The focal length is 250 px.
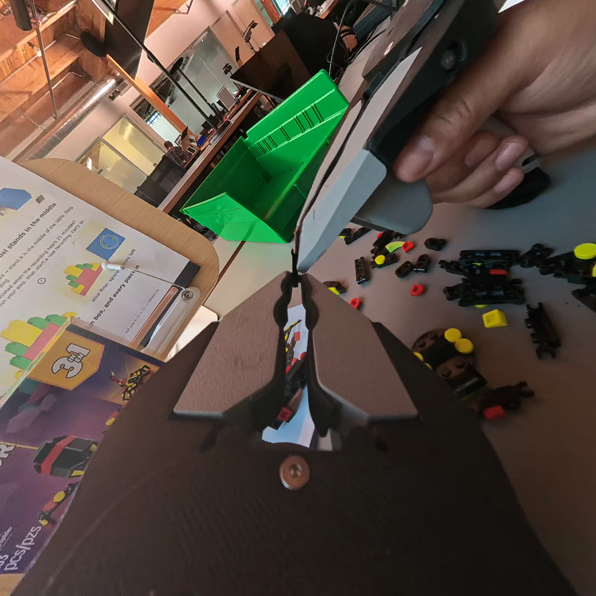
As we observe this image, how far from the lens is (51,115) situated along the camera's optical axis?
4748 mm

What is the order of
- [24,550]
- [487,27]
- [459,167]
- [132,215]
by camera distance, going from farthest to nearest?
[132,215] > [24,550] > [459,167] > [487,27]

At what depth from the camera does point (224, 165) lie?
20.79 inches

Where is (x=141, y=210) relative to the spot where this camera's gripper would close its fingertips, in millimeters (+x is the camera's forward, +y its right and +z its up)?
(140, -183, 87)

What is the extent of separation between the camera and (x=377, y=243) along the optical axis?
21.6 centimetres

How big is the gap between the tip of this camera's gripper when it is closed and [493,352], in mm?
112

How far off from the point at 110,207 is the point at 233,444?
0.329 meters

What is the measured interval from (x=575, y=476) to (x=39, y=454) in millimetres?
280

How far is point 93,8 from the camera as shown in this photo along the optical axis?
159.80 inches

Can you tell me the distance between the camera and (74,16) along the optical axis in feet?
14.075

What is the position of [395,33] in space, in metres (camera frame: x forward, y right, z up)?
(0.123, 0.048, 0.130)

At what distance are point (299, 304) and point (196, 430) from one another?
196mm

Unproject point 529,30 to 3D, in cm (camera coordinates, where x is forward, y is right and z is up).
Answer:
(9.7, 8.9, 10.3)

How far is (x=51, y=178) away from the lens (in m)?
0.271

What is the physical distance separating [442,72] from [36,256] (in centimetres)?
35.5

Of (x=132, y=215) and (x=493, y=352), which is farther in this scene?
(x=132, y=215)

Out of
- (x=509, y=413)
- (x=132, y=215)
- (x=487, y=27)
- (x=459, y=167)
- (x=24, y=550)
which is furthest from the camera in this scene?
(x=132, y=215)

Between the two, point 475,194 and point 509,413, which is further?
point 475,194

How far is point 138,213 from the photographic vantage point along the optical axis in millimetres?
291

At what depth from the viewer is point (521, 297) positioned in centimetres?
12.9

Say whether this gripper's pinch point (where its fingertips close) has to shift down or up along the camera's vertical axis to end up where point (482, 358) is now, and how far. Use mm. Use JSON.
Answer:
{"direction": "down", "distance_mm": 46}

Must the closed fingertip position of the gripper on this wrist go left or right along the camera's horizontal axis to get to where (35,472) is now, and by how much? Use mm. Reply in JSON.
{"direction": "left", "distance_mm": 168}

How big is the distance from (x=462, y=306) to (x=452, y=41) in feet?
0.392

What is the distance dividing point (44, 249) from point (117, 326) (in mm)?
106

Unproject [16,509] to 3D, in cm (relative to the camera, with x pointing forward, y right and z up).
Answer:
(15.6, -17.5, -13.2)

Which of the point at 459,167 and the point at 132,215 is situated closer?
the point at 459,167

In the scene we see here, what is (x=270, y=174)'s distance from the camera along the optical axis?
1.892 feet
